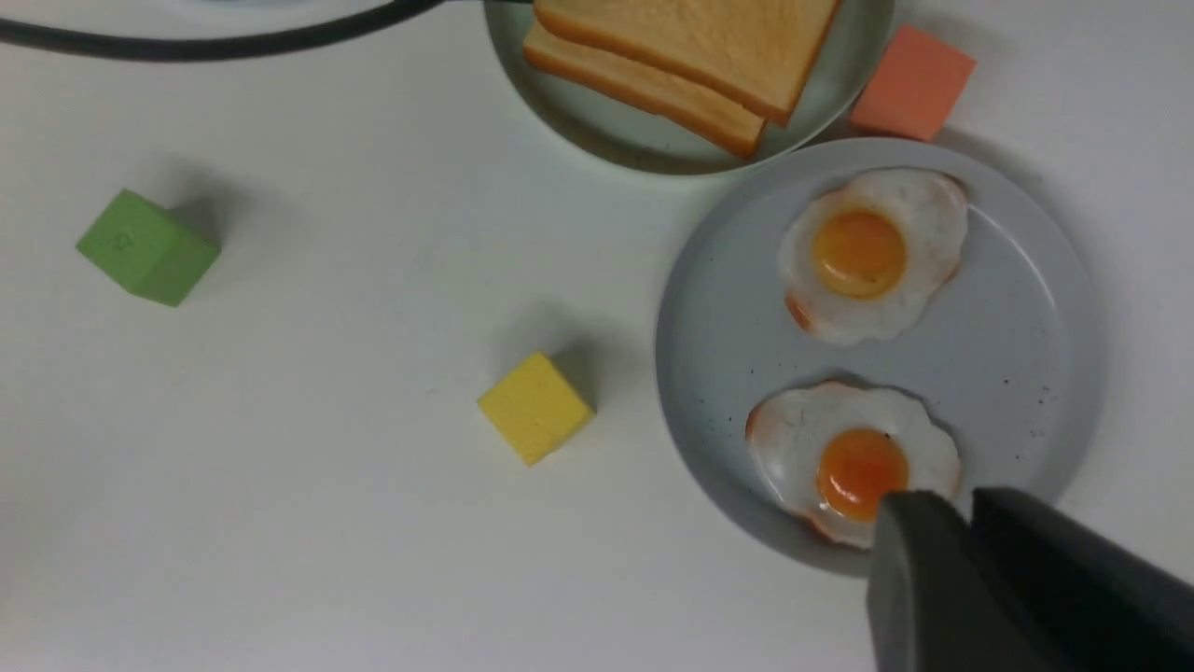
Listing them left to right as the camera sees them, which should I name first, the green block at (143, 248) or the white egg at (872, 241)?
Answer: the green block
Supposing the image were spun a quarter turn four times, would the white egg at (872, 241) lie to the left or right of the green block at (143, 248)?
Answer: right
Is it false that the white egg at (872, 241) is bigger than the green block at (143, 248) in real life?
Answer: no
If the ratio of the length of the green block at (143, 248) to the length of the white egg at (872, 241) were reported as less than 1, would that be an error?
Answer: no
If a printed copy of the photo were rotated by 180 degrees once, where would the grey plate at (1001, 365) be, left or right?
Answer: left
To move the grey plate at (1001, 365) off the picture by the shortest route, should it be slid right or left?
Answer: right
